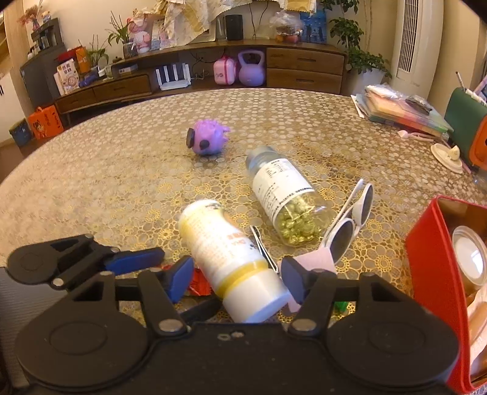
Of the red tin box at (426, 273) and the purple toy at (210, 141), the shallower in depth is the red tin box.
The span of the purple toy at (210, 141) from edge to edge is 5.5 cm.
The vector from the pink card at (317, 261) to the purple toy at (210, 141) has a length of 20.0 cm.
